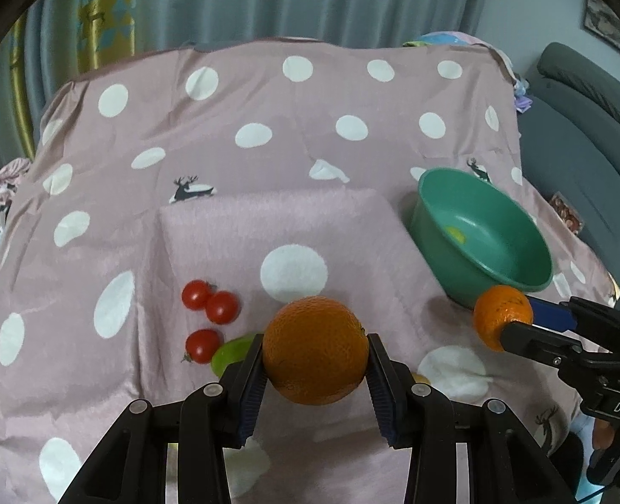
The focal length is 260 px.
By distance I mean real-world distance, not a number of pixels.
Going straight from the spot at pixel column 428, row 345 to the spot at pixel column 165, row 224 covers 11.6 inches.
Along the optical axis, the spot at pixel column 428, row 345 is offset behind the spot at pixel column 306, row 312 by 4.3 inches.
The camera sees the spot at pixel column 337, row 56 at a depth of 18.8 inches.
